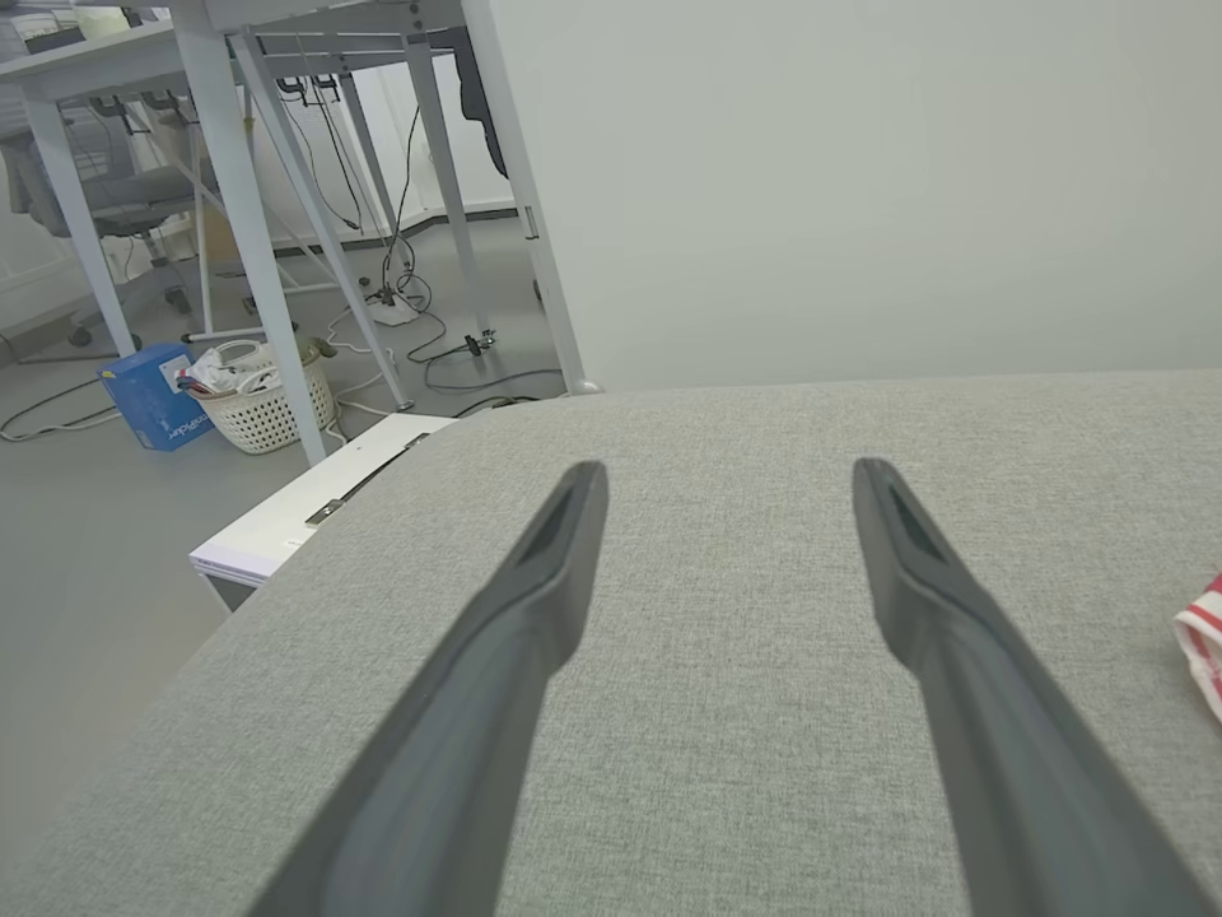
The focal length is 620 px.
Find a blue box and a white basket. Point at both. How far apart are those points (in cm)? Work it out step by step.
Blue box: at (164, 415), depth ≈ 135.3 cm
White basket: at (250, 418), depth ≈ 124.4 cm
Offset across the image ≈ 28.2 cm
Depth offset = 135.3 − 124.4 = 10.9 cm
Distance = √(offset across the image² + depth offset²) = √(28.2² + 10.9²) = 30.2 cm
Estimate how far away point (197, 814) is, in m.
0.23
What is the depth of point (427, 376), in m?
1.52
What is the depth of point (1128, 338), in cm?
59.8
